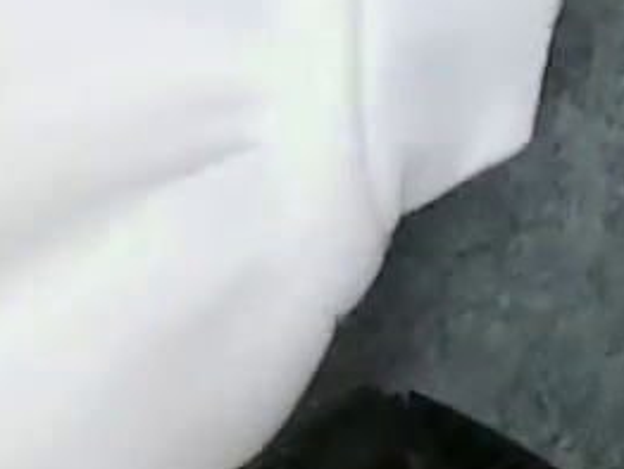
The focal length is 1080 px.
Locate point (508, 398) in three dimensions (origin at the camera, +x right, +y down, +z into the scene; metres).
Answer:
(0.025, 0.021, 0.135)

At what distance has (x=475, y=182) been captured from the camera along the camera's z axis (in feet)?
0.428

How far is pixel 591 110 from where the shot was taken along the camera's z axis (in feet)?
0.434

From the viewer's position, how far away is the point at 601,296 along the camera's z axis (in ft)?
0.445

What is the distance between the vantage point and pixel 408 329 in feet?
0.429

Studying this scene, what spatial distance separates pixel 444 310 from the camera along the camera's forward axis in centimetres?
13.1

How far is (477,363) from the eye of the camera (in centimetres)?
13.3

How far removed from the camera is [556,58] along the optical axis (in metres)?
0.130

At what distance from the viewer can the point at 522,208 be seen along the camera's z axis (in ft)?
0.433

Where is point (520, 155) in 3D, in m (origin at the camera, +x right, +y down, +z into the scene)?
(0.025, -0.010, 0.131)

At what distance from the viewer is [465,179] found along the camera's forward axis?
13.0cm
